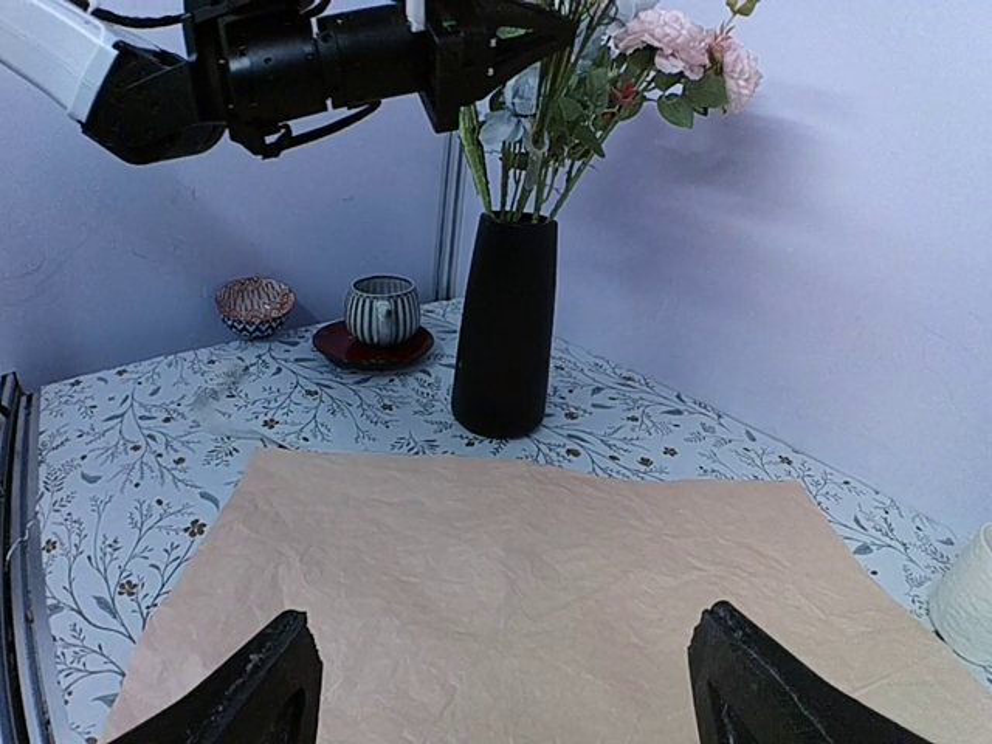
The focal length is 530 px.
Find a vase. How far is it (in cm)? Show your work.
Position in the image: (507, 316)
Edge pixels: (494, 438), (519, 222)
Size in pixels = sqrt((519 - 494)**2 + (438 - 222)**2) = 217 px
Physical size ~ 21.0 cm
Distance from the camera = focal length * physical size / size in pixels = 530 * 21.0 / 217 = 51.3 cm
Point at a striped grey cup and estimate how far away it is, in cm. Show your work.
Position in the image: (383, 303)
Edge pixels: (346, 311), (419, 311)
Size in pixels = 419 - 346 = 73 px
Physical size ~ 9.3 cm
Distance from the camera = focal length * physical size / size in pixels = 530 * 9.3 / 73 = 67.5 cm
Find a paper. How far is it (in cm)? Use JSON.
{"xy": [501, 603], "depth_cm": 33.1}
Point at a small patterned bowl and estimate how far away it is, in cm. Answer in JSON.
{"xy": [256, 306], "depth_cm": 73.2}
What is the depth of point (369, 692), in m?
0.255
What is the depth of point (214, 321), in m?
0.699
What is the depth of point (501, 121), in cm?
40.6
